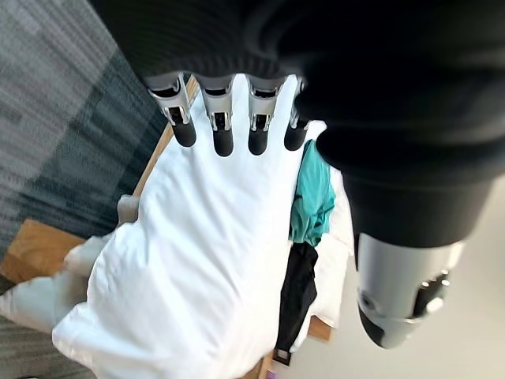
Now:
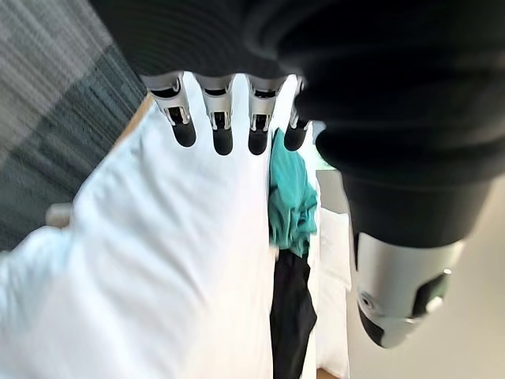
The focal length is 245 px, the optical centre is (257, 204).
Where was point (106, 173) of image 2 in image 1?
[164, 173]
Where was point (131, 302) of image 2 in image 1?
[192, 291]
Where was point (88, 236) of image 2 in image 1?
[159, 237]
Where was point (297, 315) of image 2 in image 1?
[302, 295]
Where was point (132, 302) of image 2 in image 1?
[192, 291]
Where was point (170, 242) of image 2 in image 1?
[217, 248]
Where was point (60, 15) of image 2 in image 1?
out of view
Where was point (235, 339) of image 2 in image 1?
[258, 316]
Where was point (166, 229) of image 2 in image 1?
[215, 237]
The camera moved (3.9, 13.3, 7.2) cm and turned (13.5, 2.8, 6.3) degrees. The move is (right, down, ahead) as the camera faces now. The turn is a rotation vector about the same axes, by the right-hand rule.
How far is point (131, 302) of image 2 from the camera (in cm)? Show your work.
In image 1: (192, 291)
Lens distortion: small
Without the rotation = (192, 291) rotated by (-13.5, -2.8, -6.3) degrees = (185, 374)
Shift in y = 374 - 302 = 72 px
Pixels from centre = 374 - 204 = 170 px
Depth = (focal length * move down - pixels from centre * move ahead) / shift = (245 * 13.3 - 170 * 7.2) / 72 = (3258.5 - 1224) / 72 = 2034.5 / 72 = 28.3 cm
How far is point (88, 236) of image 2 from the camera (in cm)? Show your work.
In image 1: (159, 237)
Lens distortion: small
Without the rotation = (159, 237) rotated by (-13.5, -2.8, -6.3) degrees = (145, 313)
Shift in y = 313 - 236 = 77 px
Pixels from centre = 313 - 204 = 109 px
Depth = (focal length * move down - pixels from centre * move ahead) / shift = (245 * 13.3 - 109 * 7.2) / 77 = (3258.5 - 784.8) / 77 = 2473.7 / 77 = 32.1 cm
